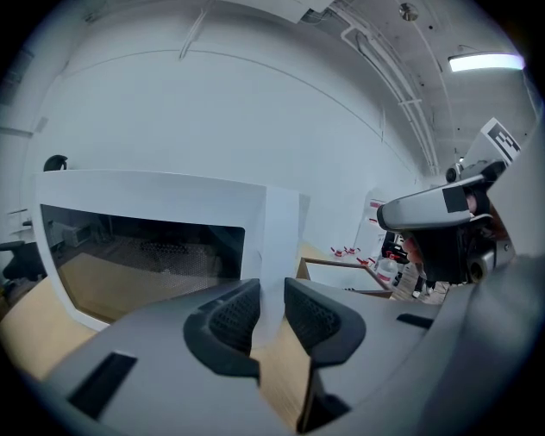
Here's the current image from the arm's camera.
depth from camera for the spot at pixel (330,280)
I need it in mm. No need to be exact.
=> 283mm
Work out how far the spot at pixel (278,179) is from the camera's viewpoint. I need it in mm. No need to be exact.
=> 1092mm
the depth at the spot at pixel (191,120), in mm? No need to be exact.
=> 724mm
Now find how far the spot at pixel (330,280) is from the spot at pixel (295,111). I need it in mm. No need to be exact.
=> 1337mm
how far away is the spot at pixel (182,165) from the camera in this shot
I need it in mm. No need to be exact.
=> 785mm
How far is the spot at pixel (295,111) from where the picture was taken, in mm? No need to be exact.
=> 993mm
